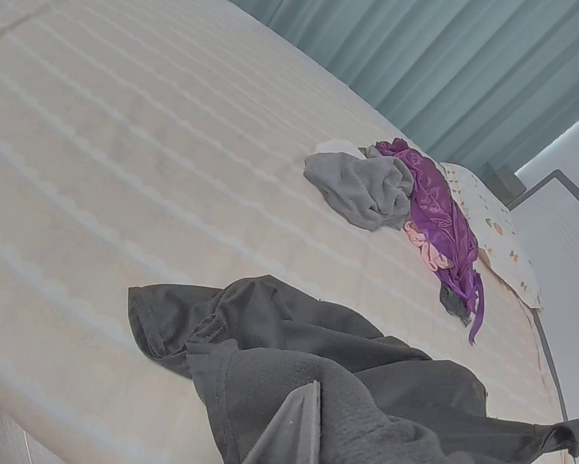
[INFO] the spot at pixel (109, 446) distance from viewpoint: 160 mm.
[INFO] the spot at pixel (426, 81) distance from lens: 1331 mm.
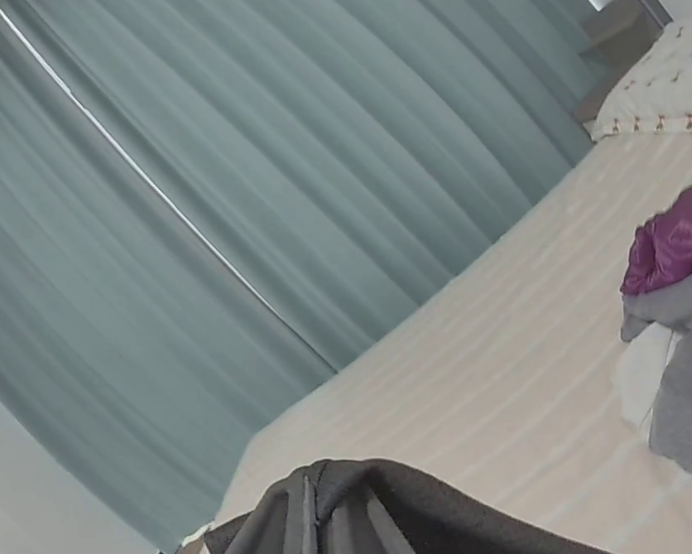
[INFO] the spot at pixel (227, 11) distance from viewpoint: 1379 mm.
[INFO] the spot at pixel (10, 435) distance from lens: 1851 mm.
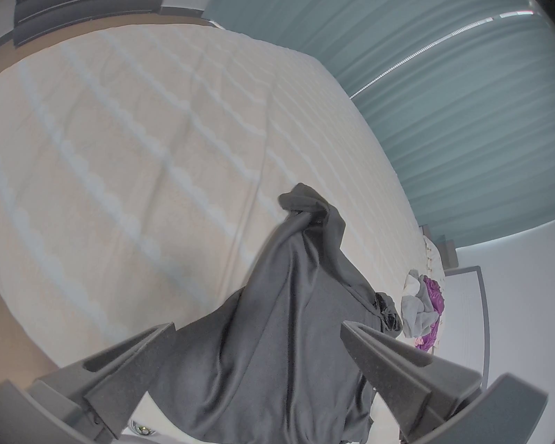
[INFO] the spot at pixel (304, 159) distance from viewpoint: 343 mm.
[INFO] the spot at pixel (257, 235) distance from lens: 220 mm.
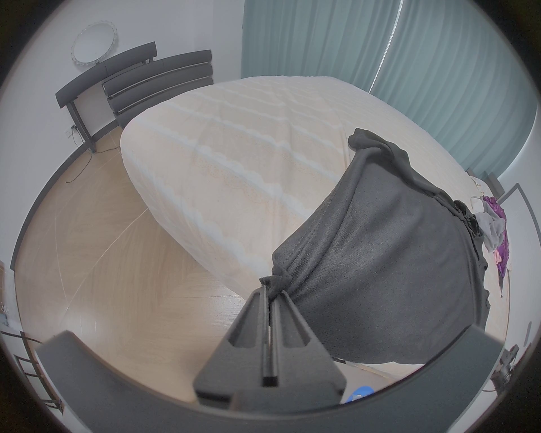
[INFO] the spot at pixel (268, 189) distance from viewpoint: 161 mm.
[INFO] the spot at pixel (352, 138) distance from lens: 223 mm.
